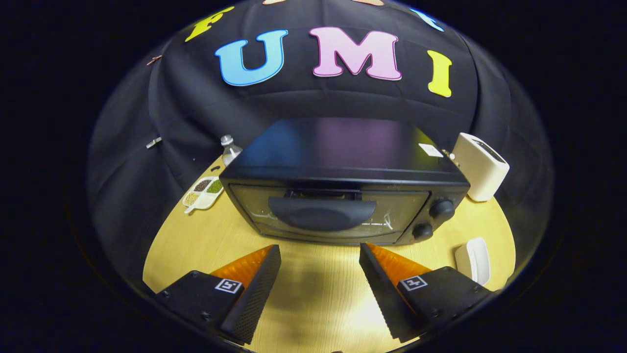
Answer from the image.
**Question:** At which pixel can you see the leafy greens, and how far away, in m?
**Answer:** No leafy greens in view

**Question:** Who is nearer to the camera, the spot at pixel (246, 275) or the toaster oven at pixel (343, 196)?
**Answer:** spot at pixel (246, 275)

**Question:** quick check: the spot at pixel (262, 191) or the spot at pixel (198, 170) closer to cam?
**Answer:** spot at pixel (262, 191)

